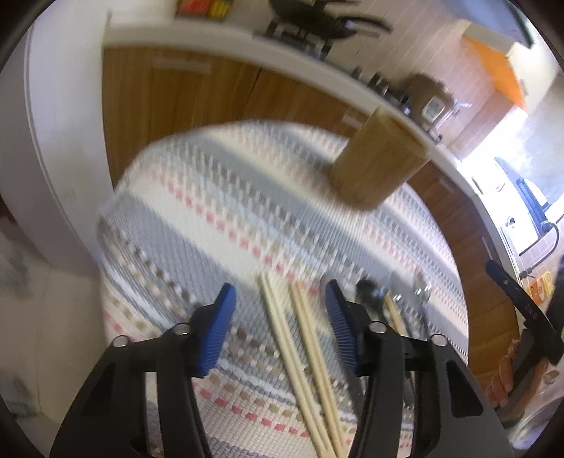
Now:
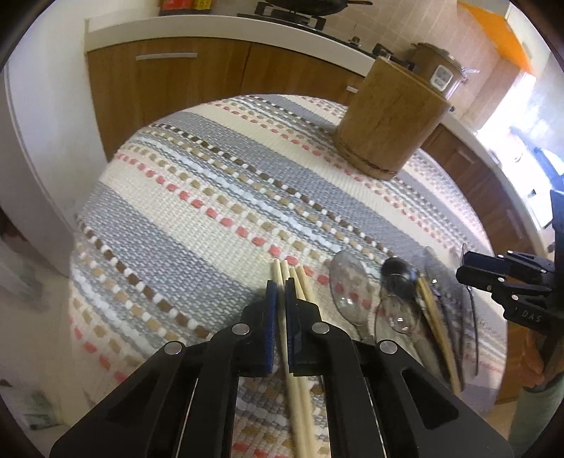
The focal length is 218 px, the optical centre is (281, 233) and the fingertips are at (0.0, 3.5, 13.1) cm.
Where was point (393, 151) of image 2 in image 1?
[377, 189]
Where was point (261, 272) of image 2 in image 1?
[269, 283]
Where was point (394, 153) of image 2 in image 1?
[377, 191]
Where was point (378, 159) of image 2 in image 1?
[363, 194]
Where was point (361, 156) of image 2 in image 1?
[350, 190]
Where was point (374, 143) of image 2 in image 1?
[361, 183]
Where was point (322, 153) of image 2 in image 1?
[318, 185]
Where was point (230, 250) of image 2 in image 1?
[247, 266]
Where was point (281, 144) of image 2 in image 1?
[285, 175]
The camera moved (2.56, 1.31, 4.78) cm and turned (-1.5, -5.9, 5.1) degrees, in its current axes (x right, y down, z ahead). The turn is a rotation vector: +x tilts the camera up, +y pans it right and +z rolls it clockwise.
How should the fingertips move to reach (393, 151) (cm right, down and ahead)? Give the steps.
In image 1: (377, 189)
Lens distortion: too large to triangulate
Depth: about 19.4 cm
Right of the camera: about 11.8 cm
Down from the camera: about -8.6 cm
From the fingertips = (right, down, depth) - fingertips = (11.8, -8.6, 19.4) - (0.0, 3.5, 13.1) = (11.8, -12.1, 6.3) cm
If I closed now, would that point be between the fingertips? no
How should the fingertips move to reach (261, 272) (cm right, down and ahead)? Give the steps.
In image 1: (269, 283)
Lens distortion: small
Without the rotation = (269, 283) rotated by (1.5, 5.9, -5.1) degrees = (296, 277)
Shift in x = 296 - 261 = 35 px
Pixels from centre = 296 - 281 = 15 px
Depth = (focal length * move right - pixels from centre * move ahead) / shift = (218 * 2.56 - 15 * 4.78) / 35 = (558.08 - 71.7) / 35 = 486.38 / 35 = 13.9 cm
Right of the camera = (x - centre x) * depth / focal length = (261 - 281) * 13.9 / 218 = -1.3 cm
Down from the camera = (y - centre y) * depth / focal length = (272 - 233) * 13.9 / 218 = 2.5 cm
From the fingertips = (right, down, depth) - fingertips = (-1.3, 2.5, 13.9) - (0.0, 3.5, 13.1) = (-1.3, -1.0, 0.8) cm
If I closed now, would that point be between the fingertips? maybe
